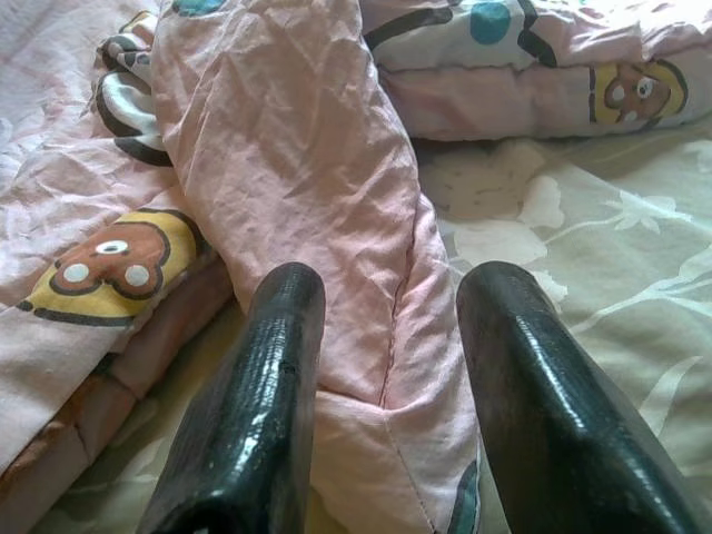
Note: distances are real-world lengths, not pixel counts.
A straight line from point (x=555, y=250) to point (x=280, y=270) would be 8.2 inches long.
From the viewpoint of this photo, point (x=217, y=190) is 8.3 inches away.
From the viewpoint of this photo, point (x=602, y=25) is 12.2 inches away.
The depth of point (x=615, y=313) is 9.1 inches.
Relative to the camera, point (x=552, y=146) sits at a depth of 12.5 inches.
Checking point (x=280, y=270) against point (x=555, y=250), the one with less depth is point (x=280, y=270).
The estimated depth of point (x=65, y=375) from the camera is 6.8 inches.
